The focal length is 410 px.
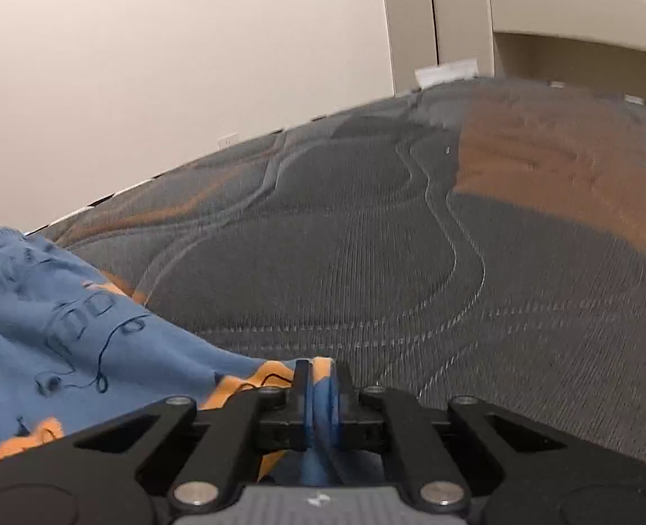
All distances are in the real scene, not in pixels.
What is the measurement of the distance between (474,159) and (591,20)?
124.8 cm

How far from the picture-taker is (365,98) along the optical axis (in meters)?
1.816

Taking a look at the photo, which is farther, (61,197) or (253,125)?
(253,125)

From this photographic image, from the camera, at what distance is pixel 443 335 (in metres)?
0.233

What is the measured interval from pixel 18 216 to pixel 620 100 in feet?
5.727

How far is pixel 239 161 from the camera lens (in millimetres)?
564

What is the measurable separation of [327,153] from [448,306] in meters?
0.338

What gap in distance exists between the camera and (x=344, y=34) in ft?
5.310

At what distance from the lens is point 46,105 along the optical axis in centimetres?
101.4

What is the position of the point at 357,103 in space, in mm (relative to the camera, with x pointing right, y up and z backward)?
(154, 719, -1793)

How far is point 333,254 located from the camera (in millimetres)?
323

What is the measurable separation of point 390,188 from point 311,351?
23.6 cm

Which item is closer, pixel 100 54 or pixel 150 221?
pixel 150 221

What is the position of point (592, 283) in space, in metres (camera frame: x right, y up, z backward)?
(0.189, -0.014, -0.250)

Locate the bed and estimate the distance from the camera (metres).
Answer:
(513, 286), 0.262 metres

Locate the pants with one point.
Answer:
[51,360]

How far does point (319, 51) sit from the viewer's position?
1575 millimetres

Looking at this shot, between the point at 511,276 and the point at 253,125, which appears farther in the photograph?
the point at 253,125

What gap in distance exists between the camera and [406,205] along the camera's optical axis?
0.382 meters
